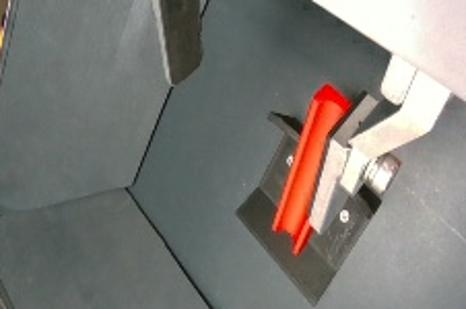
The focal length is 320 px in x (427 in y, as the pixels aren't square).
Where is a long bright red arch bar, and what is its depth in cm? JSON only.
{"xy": [328, 106], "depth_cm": 26.2}
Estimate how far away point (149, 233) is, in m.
0.493
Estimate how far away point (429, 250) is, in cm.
32.1
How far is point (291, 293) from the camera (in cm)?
39.7
